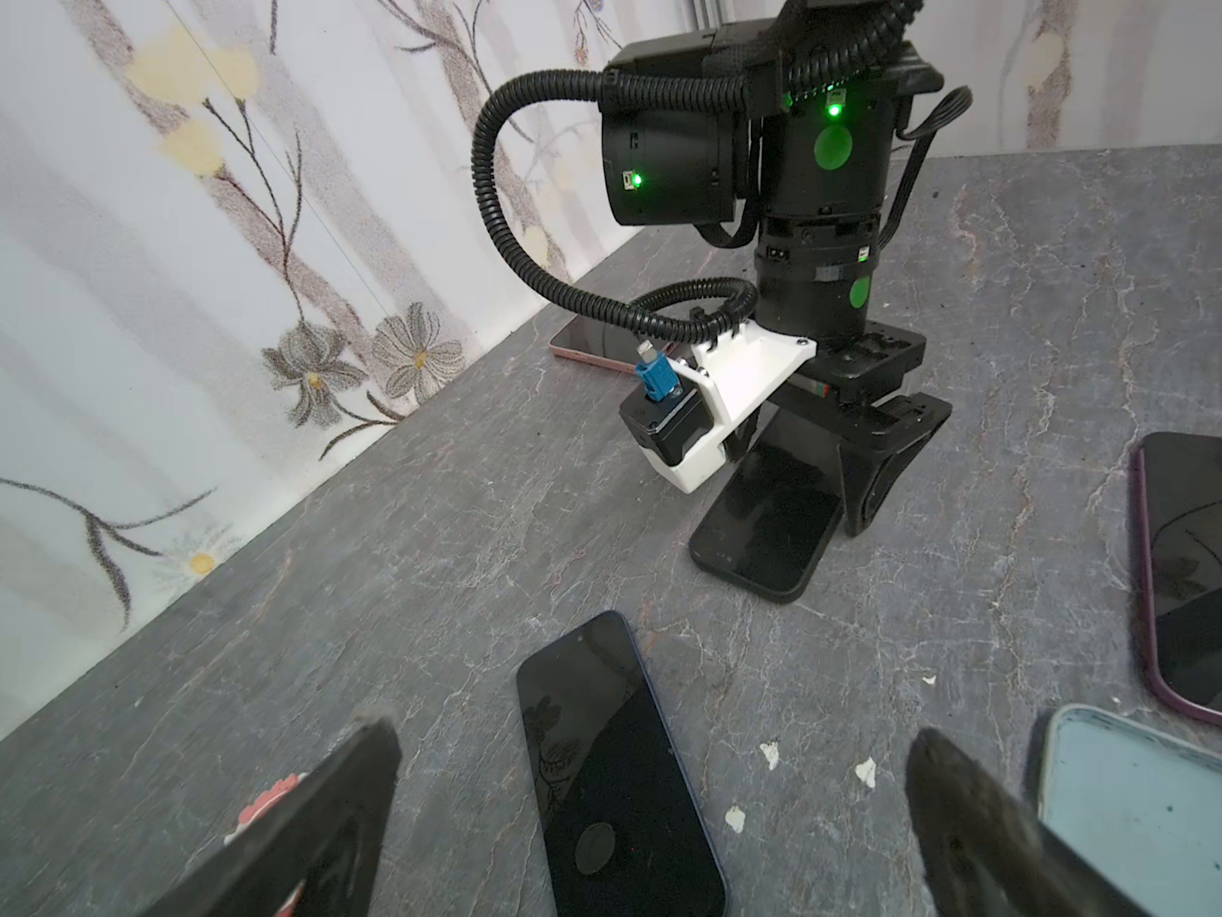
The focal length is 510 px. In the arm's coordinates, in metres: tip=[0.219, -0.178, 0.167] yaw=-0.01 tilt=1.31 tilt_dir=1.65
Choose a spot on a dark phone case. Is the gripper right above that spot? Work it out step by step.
Dark phone case: pixel (523, 698)
Going straight down, the gripper lands at: (776, 909)
Gap right in the picture ≈ -0.121 m
Gap up in the picture ≈ 0.089 m
Picture right, in the arm's axes = (cos(yaw), sin(yaw)) = (cos(-0.01), sin(-0.01)) = (1.000, -0.010)
Picture up, in the arm's axes = (-sin(yaw), cos(yaw)) = (0.010, 1.000)
Move = gap right × picture right + gap up × picture up = -0.121 × (1.000, -0.010) + 0.089 × (0.010, 1.000) = (-0.120, 0.090) m
Goal = tip + move = (0.219, -0.178) + (-0.120, 0.090) = (0.099, -0.088) m
Distance to move = √((-0.120)² + 0.090²) = 0.150 m
Lined up (within 0.02 m)? 0.150 ≥ 0.02, so no
